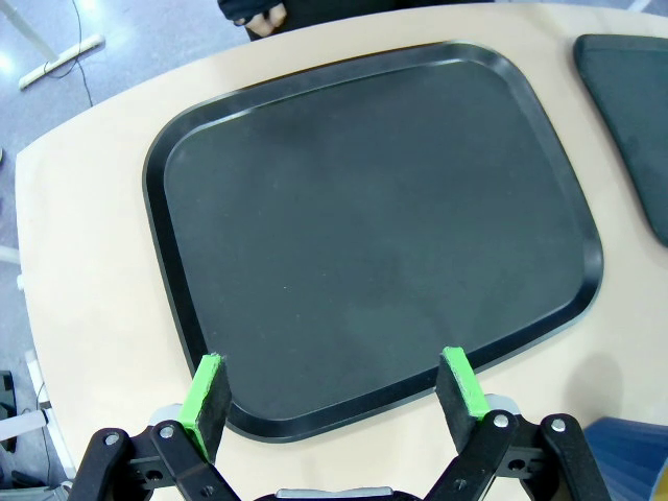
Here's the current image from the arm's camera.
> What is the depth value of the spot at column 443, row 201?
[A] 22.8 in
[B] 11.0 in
[B]
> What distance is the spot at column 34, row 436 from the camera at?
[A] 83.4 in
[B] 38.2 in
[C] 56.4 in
[B]
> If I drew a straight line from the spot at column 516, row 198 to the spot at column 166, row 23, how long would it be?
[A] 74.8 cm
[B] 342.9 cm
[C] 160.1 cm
[C]
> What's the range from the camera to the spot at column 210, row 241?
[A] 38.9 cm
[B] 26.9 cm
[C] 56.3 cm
[B]
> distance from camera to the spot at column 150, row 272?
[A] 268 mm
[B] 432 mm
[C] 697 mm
[A]
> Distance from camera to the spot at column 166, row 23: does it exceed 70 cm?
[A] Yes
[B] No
[A]
